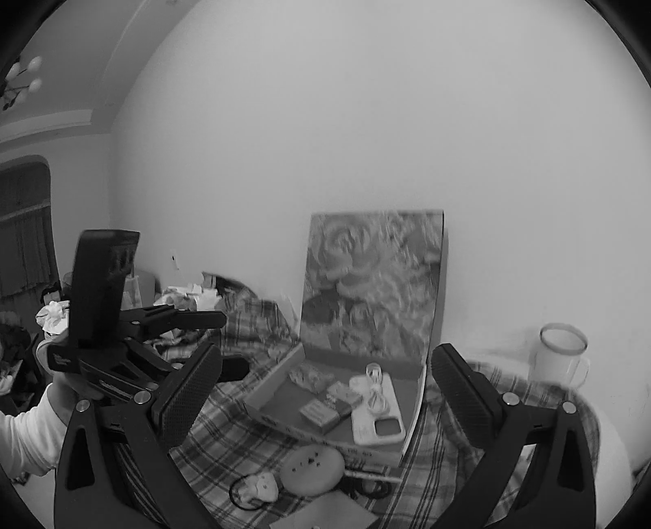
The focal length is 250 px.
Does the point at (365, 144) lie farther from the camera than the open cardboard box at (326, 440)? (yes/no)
yes

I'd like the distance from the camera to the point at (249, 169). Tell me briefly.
The camera is 64 centimeters from the point at (249, 169).

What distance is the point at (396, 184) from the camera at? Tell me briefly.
Somewhere near 46 centimeters.

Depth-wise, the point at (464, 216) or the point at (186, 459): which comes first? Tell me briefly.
The point at (186, 459) is closer to the camera.

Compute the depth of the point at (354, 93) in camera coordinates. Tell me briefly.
Approximately 44 centimeters.

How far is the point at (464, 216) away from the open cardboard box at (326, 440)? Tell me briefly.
Close to 43 centimeters.

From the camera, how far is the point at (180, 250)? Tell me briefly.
Around 95 centimeters.

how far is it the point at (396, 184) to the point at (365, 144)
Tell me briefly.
~11 centimeters

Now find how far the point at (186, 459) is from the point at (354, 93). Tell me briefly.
Approximately 72 centimeters.

